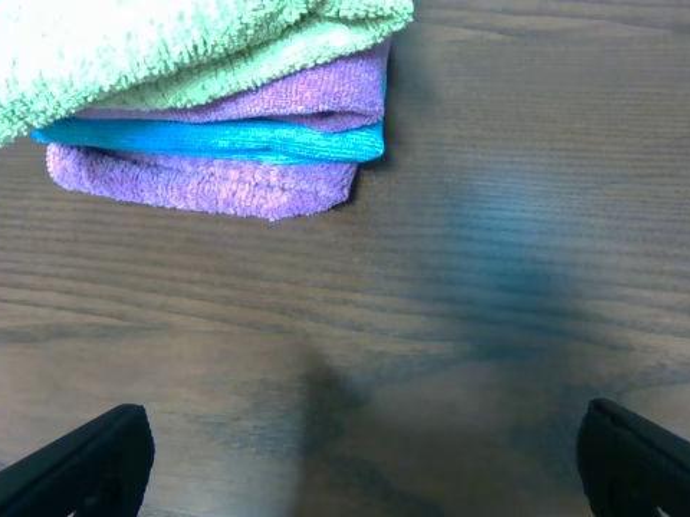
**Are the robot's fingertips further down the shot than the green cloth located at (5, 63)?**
Yes

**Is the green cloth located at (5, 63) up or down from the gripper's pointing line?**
up

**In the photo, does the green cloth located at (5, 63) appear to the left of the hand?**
Yes

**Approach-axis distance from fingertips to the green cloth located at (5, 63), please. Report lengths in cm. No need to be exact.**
8

